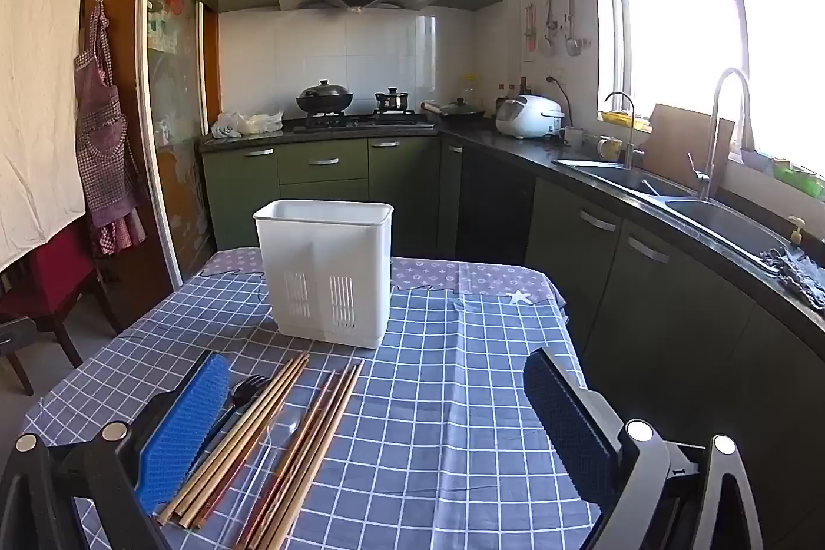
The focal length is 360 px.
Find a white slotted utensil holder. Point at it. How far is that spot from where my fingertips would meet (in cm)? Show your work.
Where the fingertips would meet: pixel (374, 356), depth: about 12.9 cm
White slotted utensil holder: pixel (329, 270), depth: about 37.7 cm
Ahead = object depth - fingertip depth = 37.7 - 12.9 = 24.8 cm
Right of the fingertips: about -4.5 cm
Down from the fingertips: about -2.1 cm
Distance = sqrt(ahead^2 + right^2 + down^2) = sqrt(24.8^2 + (-4.5)^2 + (-2.1)^2) = 25.3 cm
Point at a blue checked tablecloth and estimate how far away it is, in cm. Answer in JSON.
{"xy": [457, 397], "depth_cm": 34.1}
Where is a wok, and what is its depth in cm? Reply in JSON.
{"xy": [325, 98], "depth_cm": 182.8}
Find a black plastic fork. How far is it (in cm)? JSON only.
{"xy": [239, 400], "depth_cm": 33.1}
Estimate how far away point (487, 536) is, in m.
0.202
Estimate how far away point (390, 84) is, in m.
2.192
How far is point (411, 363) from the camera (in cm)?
39.2
